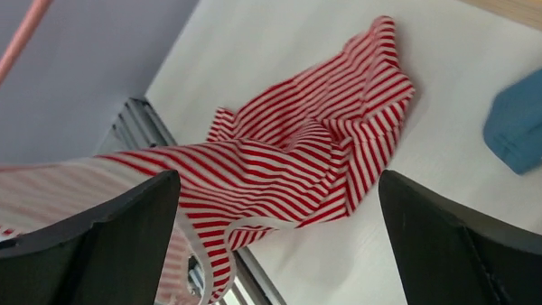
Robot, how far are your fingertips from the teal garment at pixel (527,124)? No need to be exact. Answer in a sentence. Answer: The gap from the gripper tips to the teal garment at pixel (527,124) is around 25 cm.
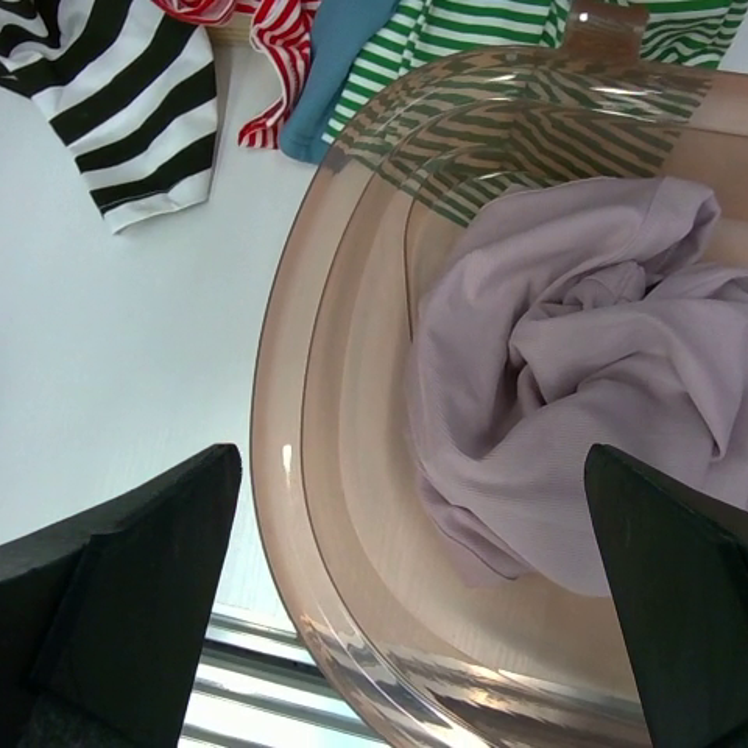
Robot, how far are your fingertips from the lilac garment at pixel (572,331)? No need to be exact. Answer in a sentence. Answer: The gap from the gripper tips to the lilac garment at pixel (572,331) is around 17 cm.
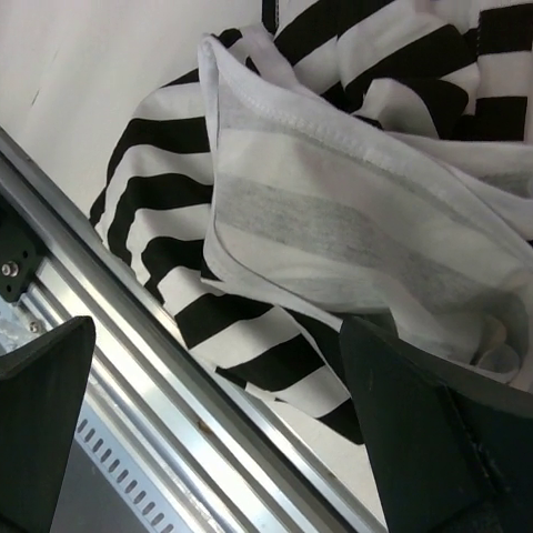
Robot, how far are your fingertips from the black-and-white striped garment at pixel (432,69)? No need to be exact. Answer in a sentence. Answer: The gap from the gripper tips to the black-and-white striped garment at pixel (432,69) is around 14 cm.
